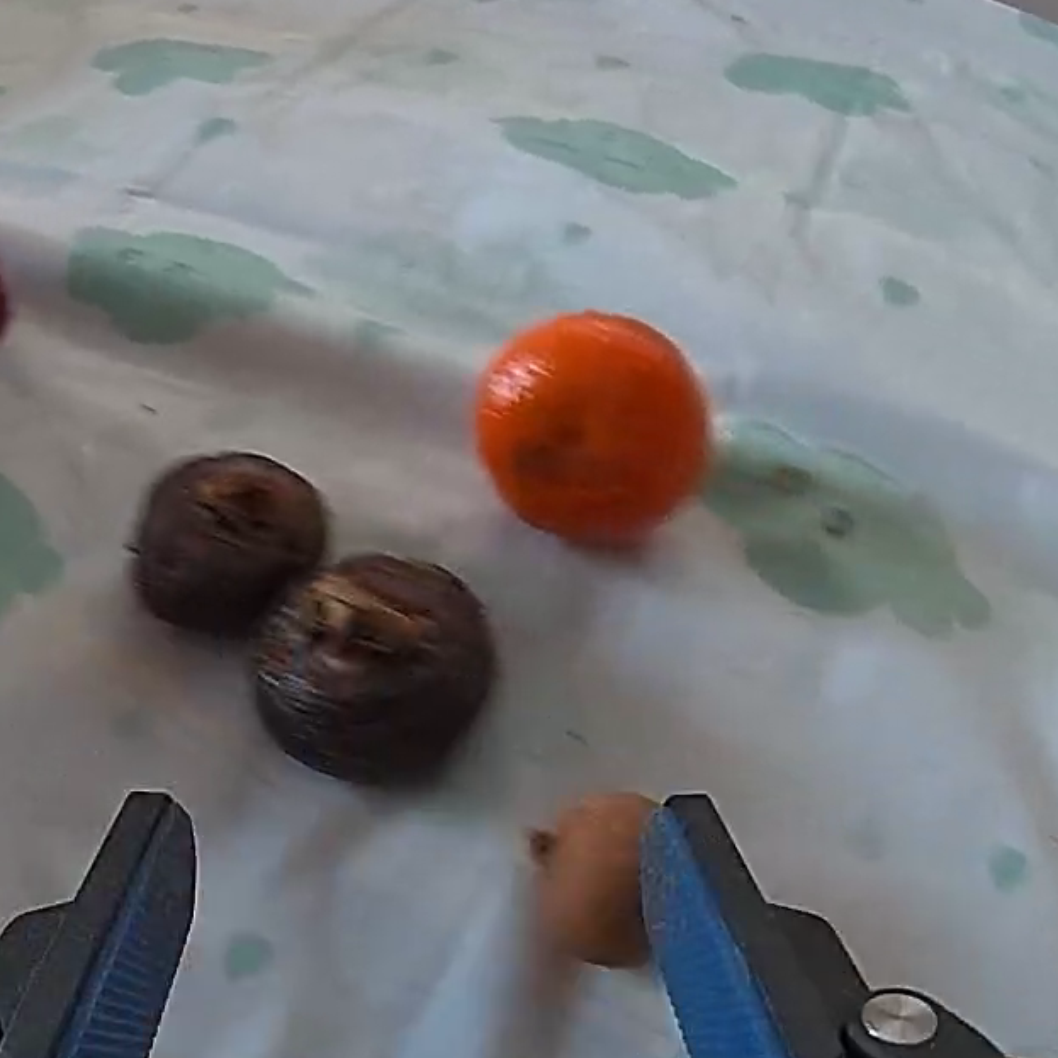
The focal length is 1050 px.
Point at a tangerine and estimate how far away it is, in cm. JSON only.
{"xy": [595, 427], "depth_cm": 17.7}
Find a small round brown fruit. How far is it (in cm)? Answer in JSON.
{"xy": [379, 664], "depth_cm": 15.7}
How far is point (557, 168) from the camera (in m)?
0.276
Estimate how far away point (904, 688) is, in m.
0.176
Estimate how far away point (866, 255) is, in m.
0.257
